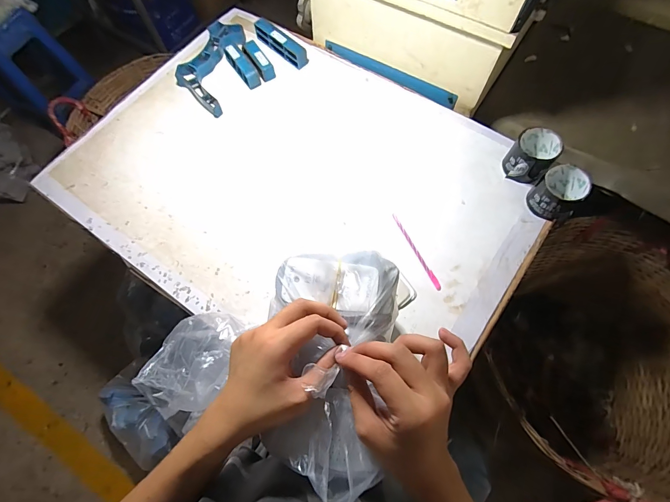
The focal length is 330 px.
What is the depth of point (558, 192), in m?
0.63
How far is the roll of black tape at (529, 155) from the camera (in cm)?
69.4
